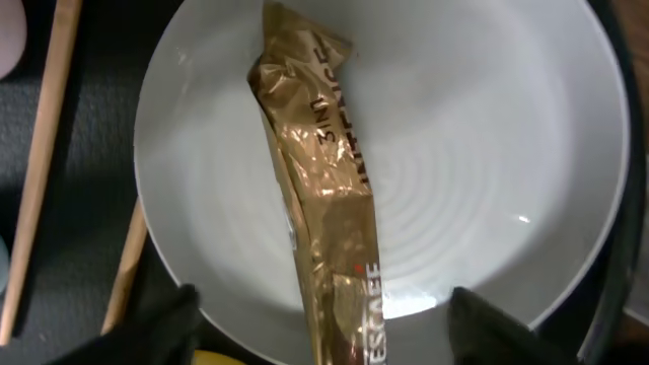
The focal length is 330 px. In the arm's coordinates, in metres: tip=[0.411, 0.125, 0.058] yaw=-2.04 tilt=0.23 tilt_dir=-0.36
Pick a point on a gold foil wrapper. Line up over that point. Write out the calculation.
Gold foil wrapper: pixel (325, 223)
Spot straight below the gripper: (324, 252)
Gap right in the picture ≈ 0.000 m
Gap up in the picture ≈ 0.013 m
Picture right, in the arm's axes = (cos(yaw), sin(yaw)) = (cos(-2.04), sin(-2.04)) = (-0.452, -0.892)
Picture up, in the arm's axes = (-sin(yaw), cos(yaw)) = (0.892, -0.452)
Move = gap right × picture right + gap up × picture up = 0.000 × (-0.452, -0.892) + 0.013 × (0.892, -0.452) = (0.012, -0.006) m
Target = tip + move = (0.411, 0.125) + (0.012, -0.006) = (0.423, 0.119) m
Length of the move = √(0.012² + (-0.006)²) = 0.013 m
Lined up before the move (within 0.02 m)? 0.013 < 0.02, so yes
